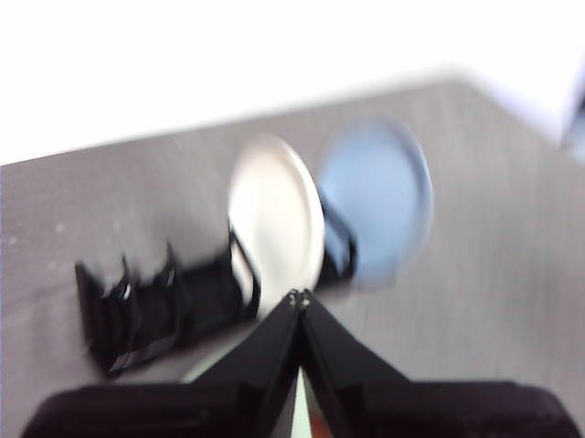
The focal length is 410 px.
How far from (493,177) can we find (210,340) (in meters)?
0.593

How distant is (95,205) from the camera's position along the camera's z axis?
678 millimetres

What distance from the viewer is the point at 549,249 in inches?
26.14

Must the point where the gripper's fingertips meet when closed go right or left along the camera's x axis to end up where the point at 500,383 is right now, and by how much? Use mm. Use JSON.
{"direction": "right", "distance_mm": 28}

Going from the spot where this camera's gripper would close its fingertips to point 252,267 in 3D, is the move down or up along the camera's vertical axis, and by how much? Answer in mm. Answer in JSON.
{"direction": "down", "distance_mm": 33}

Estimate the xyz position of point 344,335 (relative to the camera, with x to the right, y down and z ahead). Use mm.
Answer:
(11, 28, 99)

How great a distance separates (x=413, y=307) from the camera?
573 millimetres

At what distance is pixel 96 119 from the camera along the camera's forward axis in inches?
29.61

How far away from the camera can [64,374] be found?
480 mm

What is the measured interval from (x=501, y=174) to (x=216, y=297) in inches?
22.92

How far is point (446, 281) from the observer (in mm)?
609

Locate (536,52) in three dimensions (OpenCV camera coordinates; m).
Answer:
(0.717, -0.508, 1.262)

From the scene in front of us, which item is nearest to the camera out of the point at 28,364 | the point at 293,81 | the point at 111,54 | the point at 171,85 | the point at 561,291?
the point at 28,364

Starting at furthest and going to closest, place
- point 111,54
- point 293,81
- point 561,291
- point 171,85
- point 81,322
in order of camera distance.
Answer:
point 293,81, point 171,85, point 111,54, point 561,291, point 81,322

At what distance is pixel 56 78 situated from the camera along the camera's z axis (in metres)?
0.674

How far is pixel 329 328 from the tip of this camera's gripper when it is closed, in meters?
0.032

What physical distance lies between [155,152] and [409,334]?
1.811 ft

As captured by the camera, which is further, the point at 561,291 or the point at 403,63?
the point at 403,63

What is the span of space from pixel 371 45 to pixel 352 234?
576 millimetres

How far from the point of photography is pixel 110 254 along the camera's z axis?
610mm

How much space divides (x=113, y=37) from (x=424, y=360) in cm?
67.5

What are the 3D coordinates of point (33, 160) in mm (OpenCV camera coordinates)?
(-474, -107, 744)

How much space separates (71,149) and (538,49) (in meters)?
1.303

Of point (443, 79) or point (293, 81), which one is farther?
point (443, 79)

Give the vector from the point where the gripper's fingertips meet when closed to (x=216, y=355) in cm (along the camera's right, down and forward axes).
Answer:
(-10.1, 14.0, 37.6)

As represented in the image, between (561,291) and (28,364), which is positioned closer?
(28,364)

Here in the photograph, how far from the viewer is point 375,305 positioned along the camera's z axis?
0.574 metres
